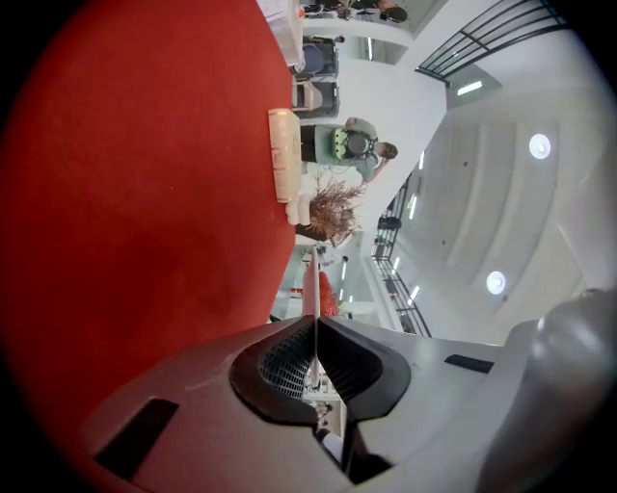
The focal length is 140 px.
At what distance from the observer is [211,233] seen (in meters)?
0.145

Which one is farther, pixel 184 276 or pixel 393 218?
pixel 393 218

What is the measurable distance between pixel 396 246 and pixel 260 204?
6.270m

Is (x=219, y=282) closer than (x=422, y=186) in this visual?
Yes

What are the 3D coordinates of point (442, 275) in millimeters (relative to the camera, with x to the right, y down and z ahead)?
(4391, 1047, 3935)

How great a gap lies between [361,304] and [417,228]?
397.0 cm

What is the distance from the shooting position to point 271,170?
1.010 feet

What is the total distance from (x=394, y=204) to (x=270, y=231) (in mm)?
5305

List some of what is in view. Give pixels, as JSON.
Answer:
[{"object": "plate", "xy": [312, 279]}]

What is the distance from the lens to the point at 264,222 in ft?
0.981

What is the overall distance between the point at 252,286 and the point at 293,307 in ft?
11.188

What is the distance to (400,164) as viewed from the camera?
2.609 metres

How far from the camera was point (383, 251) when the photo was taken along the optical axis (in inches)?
210.57

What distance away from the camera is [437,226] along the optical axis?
4.277 metres

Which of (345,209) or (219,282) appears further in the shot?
(345,209)

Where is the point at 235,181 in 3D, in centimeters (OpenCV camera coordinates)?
(-10.8, -9.0, 18.2)

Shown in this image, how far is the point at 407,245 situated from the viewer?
17.927ft

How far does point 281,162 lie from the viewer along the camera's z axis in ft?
0.995
